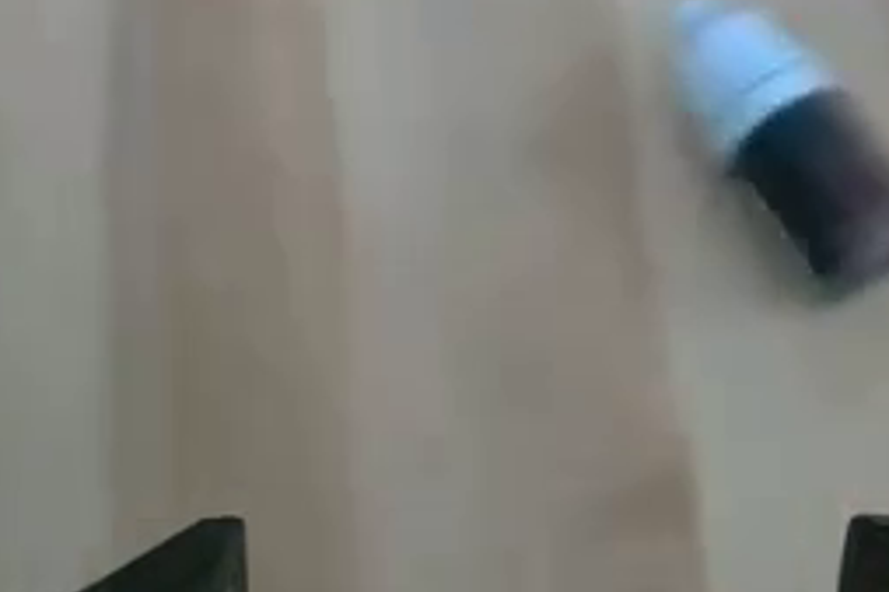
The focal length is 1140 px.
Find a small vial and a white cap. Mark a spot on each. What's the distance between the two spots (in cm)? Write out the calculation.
Small vial: at (789, 141), depth: about 14.9 cm
White cap: at (747, 71), depth: about 15.4 cm
Gap in the image plane: about 1.1 cm
Depth gap = 15.4 - 14.9 = 0.5 cm
Distance = sqrt(gap in the image plane^2 + depth gap^2) = sqrt(1.1^2 + 0.5^2) = 1.2 cm
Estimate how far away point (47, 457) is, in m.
0.149
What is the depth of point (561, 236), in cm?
16.2
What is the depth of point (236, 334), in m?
0.155
